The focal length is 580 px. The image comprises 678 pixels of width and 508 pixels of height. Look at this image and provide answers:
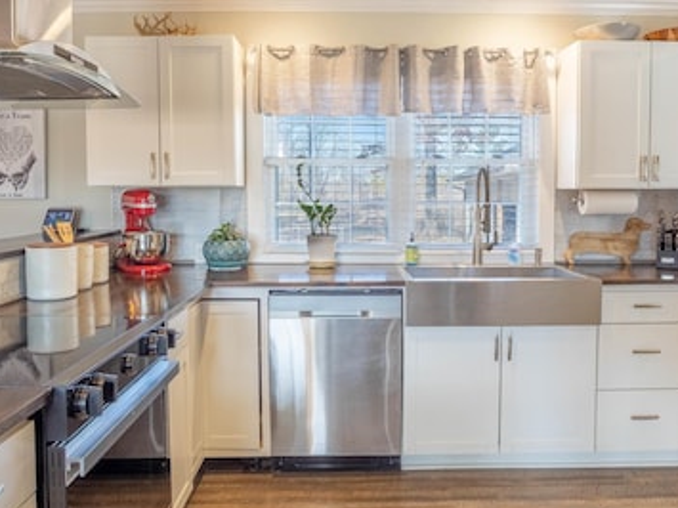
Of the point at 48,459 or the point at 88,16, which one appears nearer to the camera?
the point at 48,459

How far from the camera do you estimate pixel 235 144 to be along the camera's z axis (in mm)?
3110

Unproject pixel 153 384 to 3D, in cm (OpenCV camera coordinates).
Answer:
(-54, 38, 175)

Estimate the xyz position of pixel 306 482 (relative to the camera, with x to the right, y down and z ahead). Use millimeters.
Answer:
(-150, 1070, 2802)

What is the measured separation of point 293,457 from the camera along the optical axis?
2.91 meters

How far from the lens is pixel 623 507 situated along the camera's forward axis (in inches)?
101

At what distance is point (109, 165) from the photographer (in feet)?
10.2

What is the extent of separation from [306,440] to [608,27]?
2.70m

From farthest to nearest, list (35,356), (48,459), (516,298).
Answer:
(516,298)
(35,356)
(48,459)

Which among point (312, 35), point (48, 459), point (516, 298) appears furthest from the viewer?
point (312, 35)

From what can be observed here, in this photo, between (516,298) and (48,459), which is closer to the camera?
(48,459)

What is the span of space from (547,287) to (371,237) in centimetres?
111

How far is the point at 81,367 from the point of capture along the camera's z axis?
140 centimetres

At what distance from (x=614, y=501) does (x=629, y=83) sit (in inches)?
82.5

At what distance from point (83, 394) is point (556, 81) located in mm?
3008

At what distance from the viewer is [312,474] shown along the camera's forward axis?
2.87 m

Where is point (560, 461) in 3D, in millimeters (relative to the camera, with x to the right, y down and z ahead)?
(1114, 1033, 2934)

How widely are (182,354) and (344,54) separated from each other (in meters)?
1.84

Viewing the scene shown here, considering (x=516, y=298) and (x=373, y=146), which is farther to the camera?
(x=373, y=146)

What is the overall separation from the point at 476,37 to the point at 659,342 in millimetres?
1942

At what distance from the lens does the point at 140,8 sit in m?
3.33

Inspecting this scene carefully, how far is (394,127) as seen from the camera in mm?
3421

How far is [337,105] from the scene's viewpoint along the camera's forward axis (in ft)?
10.6
